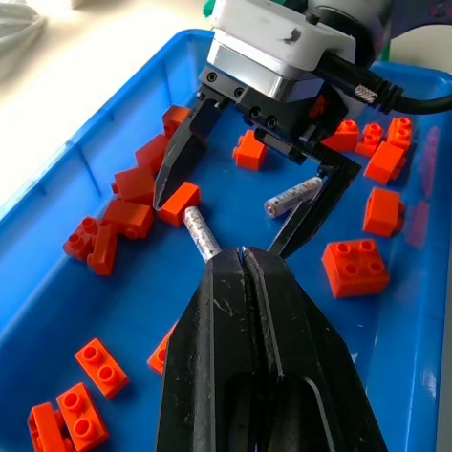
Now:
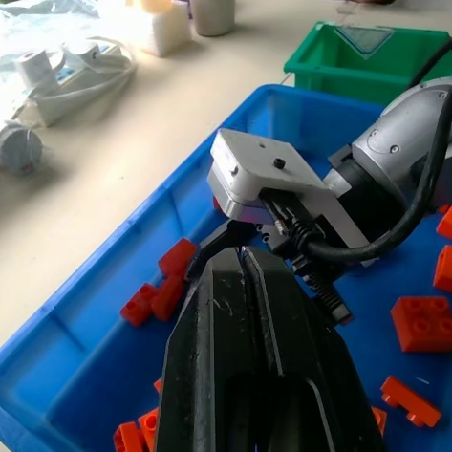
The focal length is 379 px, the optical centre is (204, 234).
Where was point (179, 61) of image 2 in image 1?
[95, 13]
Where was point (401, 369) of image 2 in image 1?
[333, 315]
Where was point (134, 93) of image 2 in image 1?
[44, 48]
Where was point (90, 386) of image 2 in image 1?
[0, 370]
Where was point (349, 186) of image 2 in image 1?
moved
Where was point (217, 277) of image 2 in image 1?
on the gripper
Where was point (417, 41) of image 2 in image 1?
out of view
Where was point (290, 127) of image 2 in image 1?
hidden
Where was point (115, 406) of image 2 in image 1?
[30, 389]
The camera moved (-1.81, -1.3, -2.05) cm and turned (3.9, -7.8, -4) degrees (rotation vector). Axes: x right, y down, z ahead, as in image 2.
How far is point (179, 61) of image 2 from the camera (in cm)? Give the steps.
Match in image 1: (95, 13)
Lens distortion: too large to triangulate
Depth ≈ 53.6 cm
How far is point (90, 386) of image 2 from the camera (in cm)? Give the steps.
Match in image 1: (0, 370)
Lens distortion: small
Corrected for the turn = (0, 370) rotated by (-3.9, 7.8, 4) degrees = (49, 378)
Parallax in x = 49 - 90 = -41 px
Pixels from centre = 49 - 204 = -155 px
Depth = (focal length · move right - pixels from centre · move ahead) / parallax = (379 · (-1.81) - (-155) · (-2.05)) / (-41) = (-685.99 - 317.75) / (-41) = -1003.74 / (-41) = 24.5 cm
